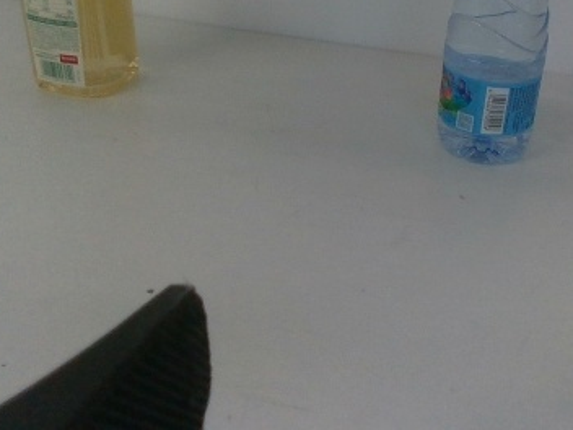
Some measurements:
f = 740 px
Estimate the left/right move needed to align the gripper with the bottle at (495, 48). Right: 5.6 cm
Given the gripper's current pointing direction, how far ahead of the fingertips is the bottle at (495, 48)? 34.5 cm
